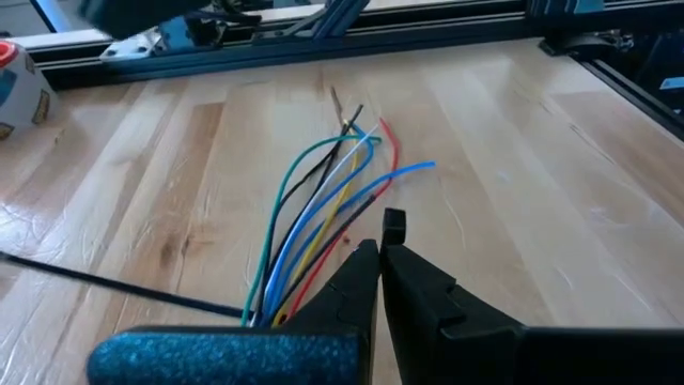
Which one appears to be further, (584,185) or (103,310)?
(584,185)

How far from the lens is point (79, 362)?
15.1 cm

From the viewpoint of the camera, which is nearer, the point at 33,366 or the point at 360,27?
the point at 33,366

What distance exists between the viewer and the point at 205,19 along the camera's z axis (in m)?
0.337

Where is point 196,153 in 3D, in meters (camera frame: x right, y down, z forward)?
(-0.110, -0.031, 0.255)

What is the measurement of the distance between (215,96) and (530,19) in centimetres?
31.5

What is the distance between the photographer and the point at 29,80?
293mm

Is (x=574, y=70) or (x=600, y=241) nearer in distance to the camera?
(x=600, y=241)

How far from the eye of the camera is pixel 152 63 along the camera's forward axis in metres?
0.340

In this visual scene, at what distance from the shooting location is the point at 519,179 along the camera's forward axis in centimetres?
21.3

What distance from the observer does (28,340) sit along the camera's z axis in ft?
0.525

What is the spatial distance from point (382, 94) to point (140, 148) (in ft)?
0.652

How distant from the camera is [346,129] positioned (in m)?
0.263

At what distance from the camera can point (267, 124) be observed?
10.86 inches

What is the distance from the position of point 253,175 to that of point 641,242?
22.3 centimetres

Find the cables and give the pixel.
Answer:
[320,203]

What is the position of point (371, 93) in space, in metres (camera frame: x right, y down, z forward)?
(0.023, -0.088, 0.299)

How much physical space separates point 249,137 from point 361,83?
0.115 metres
